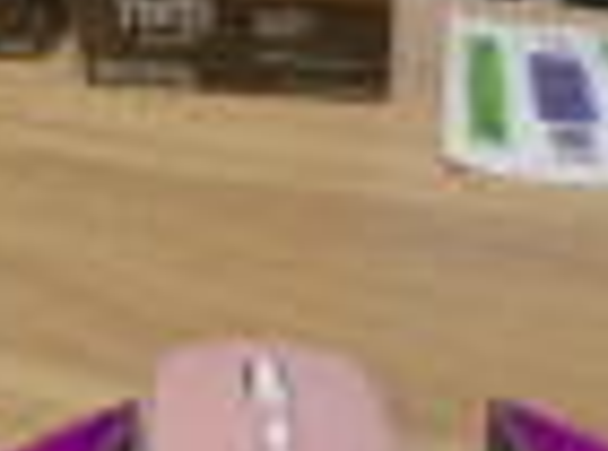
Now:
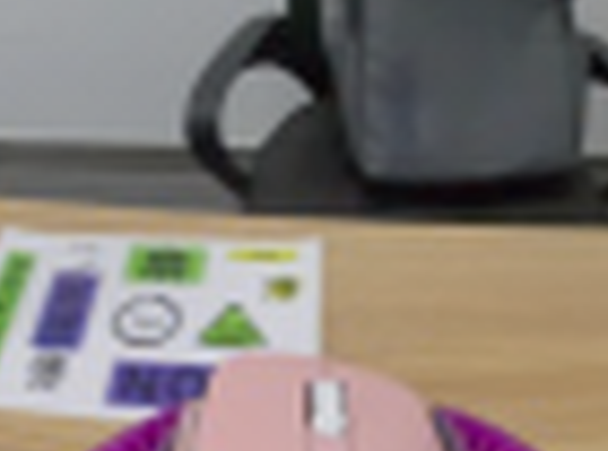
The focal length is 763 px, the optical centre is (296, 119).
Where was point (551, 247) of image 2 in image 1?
out of view
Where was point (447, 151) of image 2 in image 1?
out of view
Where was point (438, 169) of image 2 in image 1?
out of view
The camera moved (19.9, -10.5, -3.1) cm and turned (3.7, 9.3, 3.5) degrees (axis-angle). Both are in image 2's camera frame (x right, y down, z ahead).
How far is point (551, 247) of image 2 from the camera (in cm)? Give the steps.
Match in image 1: out of view, so can't triangulate
Estimated depth ≈ 46.2 cm
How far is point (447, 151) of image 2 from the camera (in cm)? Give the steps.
Match in image 1: out of view, so can't triangulate
Estimated depth ≈ 95.6 cm
